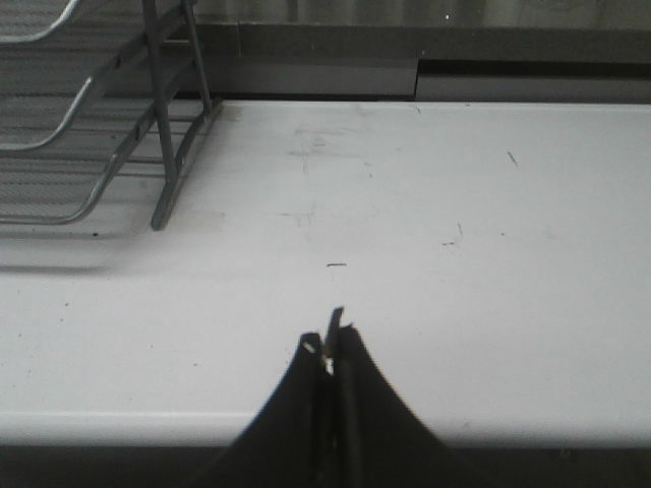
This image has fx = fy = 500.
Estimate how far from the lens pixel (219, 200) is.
Somewhere near 463 millimetres.

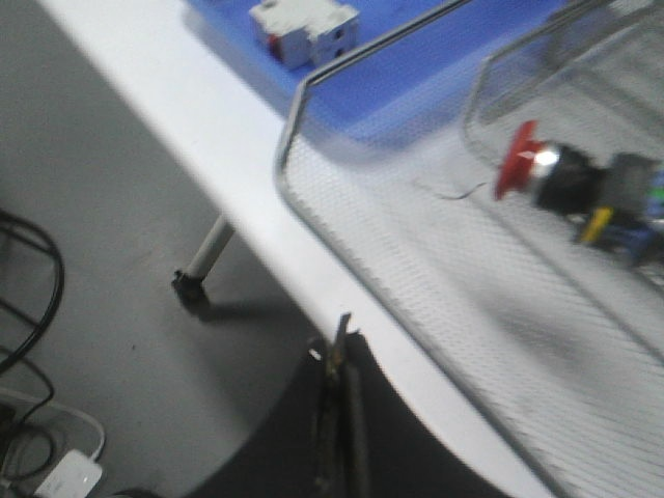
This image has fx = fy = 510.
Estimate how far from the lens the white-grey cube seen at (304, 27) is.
Somewhere near 387 millimetres.

